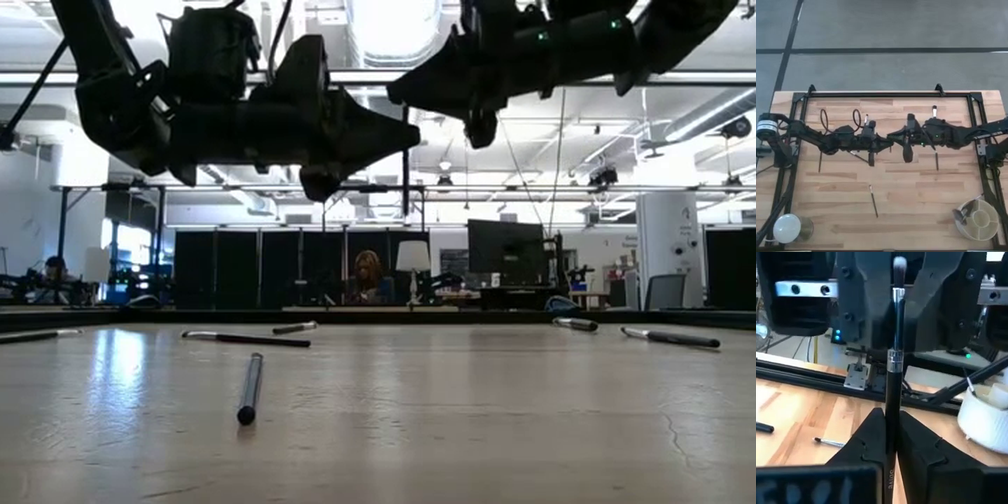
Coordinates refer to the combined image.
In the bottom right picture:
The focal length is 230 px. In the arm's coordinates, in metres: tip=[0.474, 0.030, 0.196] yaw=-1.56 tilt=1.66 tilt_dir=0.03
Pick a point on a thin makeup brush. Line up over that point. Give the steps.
Thin makeup brush: pixel (892, 357)
Going straight down, the gripper lands at: (892, 419)
Gap right in the picture ≈ -0.008 m
Gap up in the picture ≈ -0.014 m, after correcting for the viewing angle (in raw pixels, the point is above the landing spot)
Picture right, in the arm's axes = (cos(yaw), sin(yaw)) = (cos(-1.56), sin(-1.56)) = (0.011, -1.000)
Picture up, in the arm's axes = (-sin(yaw), cos(yaw)) = (1.000, 0.011)
Move = gap right × picture right + gap up × picture up = -0.008 × (0.011, -1.000) + (-0.014) × (1.000, 0.011) = (-0.014, 0.008) m
Target = tip + move = (0.474, 0.030) + (-0.014, 0.008) = (0.460, 0.038) m
Distance to move = √((-0.014)² + 0.008²) = 0.016 m
Lined up before moving (within 0.02 m)? 0.016 < 0.02, so yes
